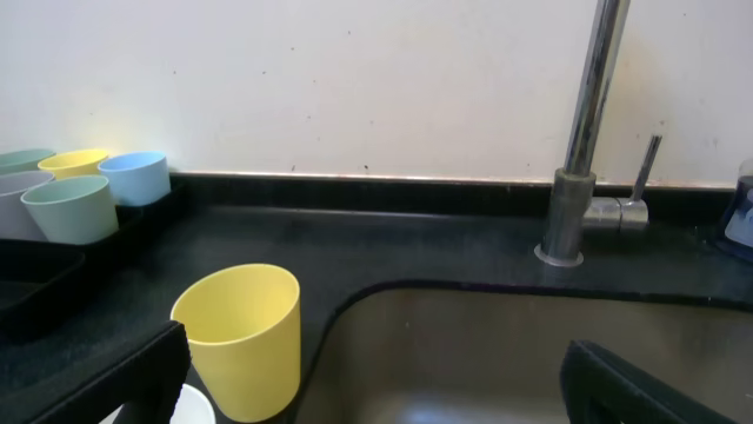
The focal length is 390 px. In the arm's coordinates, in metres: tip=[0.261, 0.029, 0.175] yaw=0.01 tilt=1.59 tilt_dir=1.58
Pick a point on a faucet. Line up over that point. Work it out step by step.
Faucet: pixel (585, 130)
Spot straight below the gripper: below the image
Error right in the image ≈ 0.190 m
Error up in the image ≈ 0.285 m
Image right, in the arm's axes = (cos(yaw), sin(yaw)) = (cos(0.01), sin(0.01)) = (1.000, 0.010)
Image up, in the arm's axes = (-sin(yaw), cos(yaw)) = (-0.010, 1.000)
Move = error right * image right + error up * image up = 0.190 * (1.000, 0.010) + 0.285 * (-0.010, 1.000) = (0.187, 0.287) m
Target = tip + move = (0.261, 0.029) + (0.187, 0.287) = (0.448, 0.316) m
Distance to move = sqrt(0.187^2 + 0.287^2) = 0.343 m
Lined up before moving (within 0.02 m)? 0.343 >= 0.02, so no
